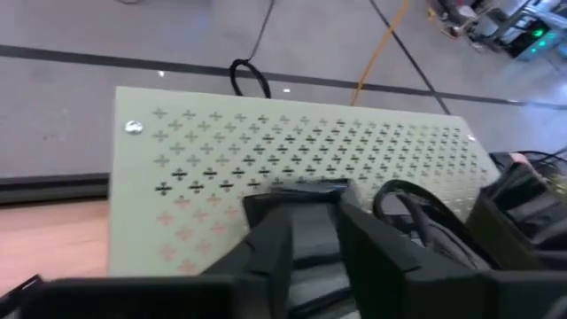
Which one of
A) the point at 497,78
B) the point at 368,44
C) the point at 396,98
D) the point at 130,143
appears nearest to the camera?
the point at 130,143

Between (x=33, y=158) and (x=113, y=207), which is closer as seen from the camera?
(x=113, y=207)

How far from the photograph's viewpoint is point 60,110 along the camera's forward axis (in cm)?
118.7

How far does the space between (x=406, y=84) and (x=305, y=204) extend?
2.49 metres

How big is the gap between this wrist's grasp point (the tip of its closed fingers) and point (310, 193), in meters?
0.04

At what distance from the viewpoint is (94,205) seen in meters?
0.27

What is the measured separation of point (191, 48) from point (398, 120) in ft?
5.53

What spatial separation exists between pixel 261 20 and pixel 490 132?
2.11 m

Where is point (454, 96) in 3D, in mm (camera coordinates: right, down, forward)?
(1506, -598, 2550)

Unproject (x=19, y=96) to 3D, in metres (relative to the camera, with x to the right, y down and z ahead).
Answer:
(-1.086, -0.272, 1.156)

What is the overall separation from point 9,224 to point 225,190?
214 mm

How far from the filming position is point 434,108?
2.31m

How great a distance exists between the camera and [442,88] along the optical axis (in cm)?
253.8

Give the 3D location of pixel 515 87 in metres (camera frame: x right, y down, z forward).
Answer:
(2.576, -0.850, 3.188)

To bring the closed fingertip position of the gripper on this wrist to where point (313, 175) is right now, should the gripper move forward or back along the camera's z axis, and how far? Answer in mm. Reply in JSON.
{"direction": "forward", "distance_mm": 76}

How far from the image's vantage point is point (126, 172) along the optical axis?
0.14m

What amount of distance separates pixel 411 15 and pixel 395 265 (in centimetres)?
383.0

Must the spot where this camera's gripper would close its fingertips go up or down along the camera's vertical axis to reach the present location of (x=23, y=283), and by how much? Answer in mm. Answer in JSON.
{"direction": "down", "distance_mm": 73}

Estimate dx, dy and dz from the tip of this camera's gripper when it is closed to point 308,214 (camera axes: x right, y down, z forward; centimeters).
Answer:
(0.2, 0.7, 3.7)

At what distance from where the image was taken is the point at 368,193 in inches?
7.70

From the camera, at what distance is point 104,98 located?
129.2 centimetres

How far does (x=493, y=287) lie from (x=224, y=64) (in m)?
1.81

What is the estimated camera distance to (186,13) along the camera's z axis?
71.76 inches

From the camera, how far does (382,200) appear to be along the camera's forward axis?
0.18 meters

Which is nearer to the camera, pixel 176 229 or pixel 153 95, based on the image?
pixel 176 229

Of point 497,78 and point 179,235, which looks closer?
point 179,235

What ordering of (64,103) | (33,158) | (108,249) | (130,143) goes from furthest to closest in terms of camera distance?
1. (64,103)
2. (33,158)
3. (130,143)
4. (108,249)
